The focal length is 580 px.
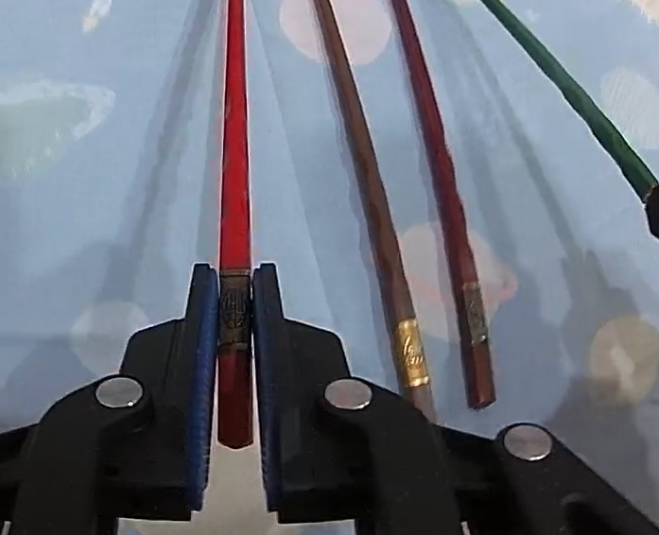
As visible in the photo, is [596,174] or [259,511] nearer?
[259,511]

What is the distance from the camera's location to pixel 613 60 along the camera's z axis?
25.6 centimetres

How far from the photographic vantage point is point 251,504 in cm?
15.7

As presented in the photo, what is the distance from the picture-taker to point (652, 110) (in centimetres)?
25.1

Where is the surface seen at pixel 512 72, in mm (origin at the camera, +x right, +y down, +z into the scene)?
(82, -80, 235)

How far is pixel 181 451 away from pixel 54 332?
10.3 centimetres

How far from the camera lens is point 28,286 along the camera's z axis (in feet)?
0.525

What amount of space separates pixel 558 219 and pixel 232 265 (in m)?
0.140

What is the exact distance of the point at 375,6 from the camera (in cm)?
22.9

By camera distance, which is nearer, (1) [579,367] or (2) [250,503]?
(2) [250,503]

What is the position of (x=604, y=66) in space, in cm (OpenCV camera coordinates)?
(13.9, -8.9, 25.3)

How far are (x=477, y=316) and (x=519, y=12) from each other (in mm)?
154

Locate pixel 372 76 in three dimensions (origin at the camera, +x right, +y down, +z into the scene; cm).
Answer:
(1.8, -7.3, 21.6)

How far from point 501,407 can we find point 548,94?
0.446 ft

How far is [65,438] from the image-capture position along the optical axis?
0.067m

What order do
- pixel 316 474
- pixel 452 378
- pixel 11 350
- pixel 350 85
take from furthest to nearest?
pixel 350 85 → pixel 452 378 → pixel 11 350 → pixel 316 474

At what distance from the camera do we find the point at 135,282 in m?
0.169

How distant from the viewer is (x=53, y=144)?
0.176 metres

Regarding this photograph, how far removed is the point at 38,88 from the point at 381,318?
0.142 metres

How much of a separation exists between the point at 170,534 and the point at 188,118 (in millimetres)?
136

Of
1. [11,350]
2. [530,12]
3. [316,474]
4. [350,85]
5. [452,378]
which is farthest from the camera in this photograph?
[530,12]

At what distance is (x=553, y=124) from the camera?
0.230 metres

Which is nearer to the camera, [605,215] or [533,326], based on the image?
[533,326]
